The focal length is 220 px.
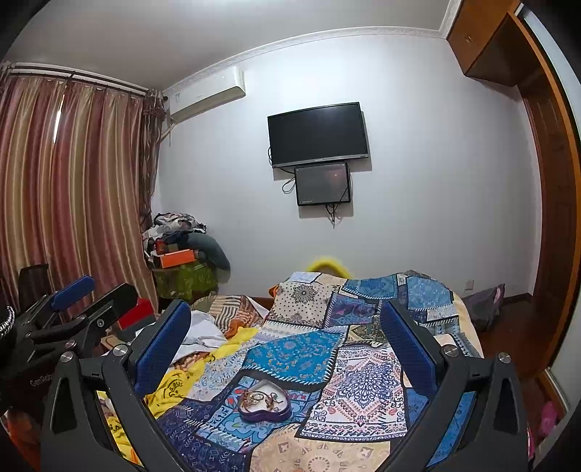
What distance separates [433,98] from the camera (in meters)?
1.22

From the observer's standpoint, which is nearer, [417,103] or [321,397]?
[321,397]

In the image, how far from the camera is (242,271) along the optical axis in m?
1.99

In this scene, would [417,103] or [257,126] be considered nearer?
[417,103]

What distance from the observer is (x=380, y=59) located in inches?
50.73

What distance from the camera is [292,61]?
5.004ft

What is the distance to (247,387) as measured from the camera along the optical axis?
1.361 ft

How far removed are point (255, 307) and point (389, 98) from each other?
70.61 inches

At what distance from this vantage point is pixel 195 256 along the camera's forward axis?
175.3 centimetres

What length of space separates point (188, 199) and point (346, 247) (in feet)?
5.10

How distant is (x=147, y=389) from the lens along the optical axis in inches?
2.71

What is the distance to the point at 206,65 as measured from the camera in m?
1.74

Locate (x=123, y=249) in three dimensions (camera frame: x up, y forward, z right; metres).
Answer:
(-0.075, 1.590, -1.384)

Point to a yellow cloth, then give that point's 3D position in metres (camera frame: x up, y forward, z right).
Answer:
[182,381], at (-0.489, 0.608, -0.349)

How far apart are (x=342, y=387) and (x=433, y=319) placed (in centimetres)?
49.8

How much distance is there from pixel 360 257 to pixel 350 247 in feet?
0.37

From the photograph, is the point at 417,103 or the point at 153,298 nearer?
the point at 417,103

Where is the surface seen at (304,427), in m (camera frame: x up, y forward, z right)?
(-0.302, 0.268, 0.034)
